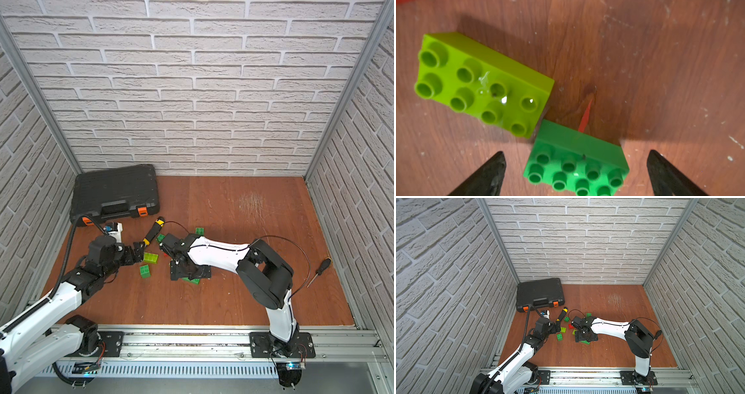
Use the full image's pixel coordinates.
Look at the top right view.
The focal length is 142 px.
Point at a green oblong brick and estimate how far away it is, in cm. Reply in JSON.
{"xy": [577, 169], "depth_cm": 8.8}
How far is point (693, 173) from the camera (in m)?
0.122
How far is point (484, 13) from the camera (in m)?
0.079
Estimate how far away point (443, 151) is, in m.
0.107
